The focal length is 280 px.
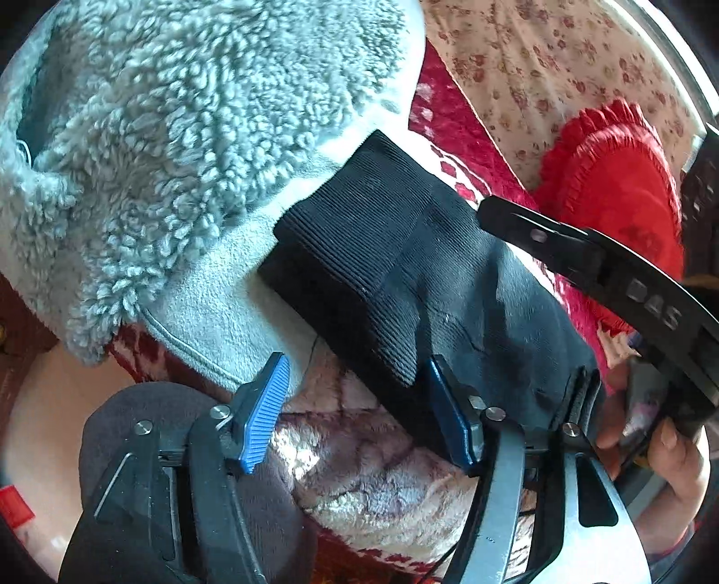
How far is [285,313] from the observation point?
0.432 ft

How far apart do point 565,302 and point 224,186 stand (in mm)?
348

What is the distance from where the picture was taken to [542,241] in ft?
0.322

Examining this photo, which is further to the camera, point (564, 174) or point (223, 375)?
point (564, 174)

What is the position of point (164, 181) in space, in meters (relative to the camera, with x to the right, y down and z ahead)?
(-0.078, -0.046, 0.086)

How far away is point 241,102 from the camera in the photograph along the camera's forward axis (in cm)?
9.2

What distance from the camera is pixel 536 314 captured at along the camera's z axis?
0.593 ft

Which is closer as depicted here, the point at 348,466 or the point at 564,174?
the point at 348,466

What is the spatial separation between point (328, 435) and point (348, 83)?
0.730 feet

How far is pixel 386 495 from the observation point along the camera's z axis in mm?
140

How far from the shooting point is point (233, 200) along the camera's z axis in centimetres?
11.4

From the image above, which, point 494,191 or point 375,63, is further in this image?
point 494,191

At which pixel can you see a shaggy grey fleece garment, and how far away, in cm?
(148, 157), 7.7 cm

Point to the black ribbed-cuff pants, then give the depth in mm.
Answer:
(405,270), 135 mm

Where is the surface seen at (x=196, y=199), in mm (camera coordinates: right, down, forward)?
(-67, -40, 98)

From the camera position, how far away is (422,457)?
5.78 inches

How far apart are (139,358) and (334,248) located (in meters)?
0.144

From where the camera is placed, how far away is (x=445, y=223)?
159mm

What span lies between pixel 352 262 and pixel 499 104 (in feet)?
1.474
